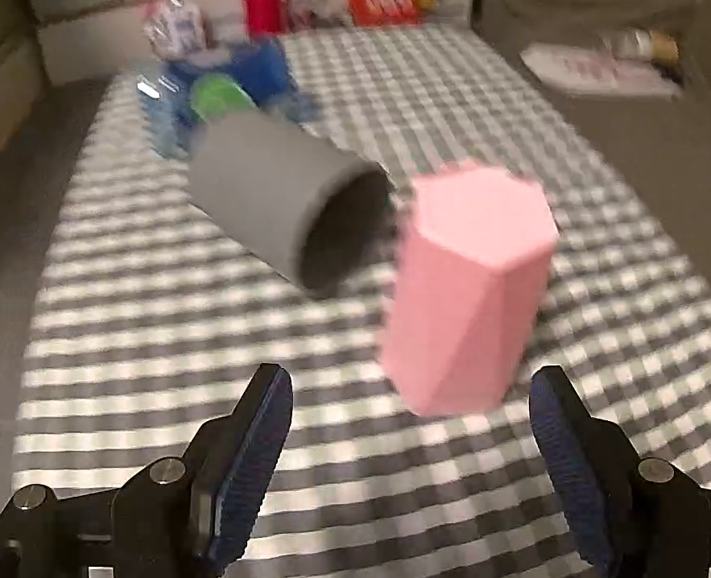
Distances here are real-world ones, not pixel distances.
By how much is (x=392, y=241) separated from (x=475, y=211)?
0.13m

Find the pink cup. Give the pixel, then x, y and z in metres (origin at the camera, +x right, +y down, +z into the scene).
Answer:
(466, 290), at (0.036, 0.001, 0.157)

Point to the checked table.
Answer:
(428, 543)

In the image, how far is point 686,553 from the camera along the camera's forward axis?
0.05 meters

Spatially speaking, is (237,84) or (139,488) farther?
(237,84)

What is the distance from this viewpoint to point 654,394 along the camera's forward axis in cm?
21.2

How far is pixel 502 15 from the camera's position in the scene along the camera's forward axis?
2.981 ft

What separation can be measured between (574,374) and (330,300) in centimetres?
12.9

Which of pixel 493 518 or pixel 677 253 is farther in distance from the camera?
pixel 677 253

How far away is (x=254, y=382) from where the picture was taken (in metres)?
0.11

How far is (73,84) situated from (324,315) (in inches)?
74.89

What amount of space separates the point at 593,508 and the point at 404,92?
1.282ft

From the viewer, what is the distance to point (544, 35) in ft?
3.06

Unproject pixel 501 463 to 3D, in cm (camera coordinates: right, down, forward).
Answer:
(6.1, 7.6, 19.8)

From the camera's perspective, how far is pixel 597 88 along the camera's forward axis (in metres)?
0.83

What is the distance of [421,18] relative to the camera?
5.842 feet

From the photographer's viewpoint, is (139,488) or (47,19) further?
(47,19)

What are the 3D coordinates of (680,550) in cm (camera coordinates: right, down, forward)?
(4.6, 4.0, 5.3)

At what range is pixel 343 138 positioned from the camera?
35.8cm
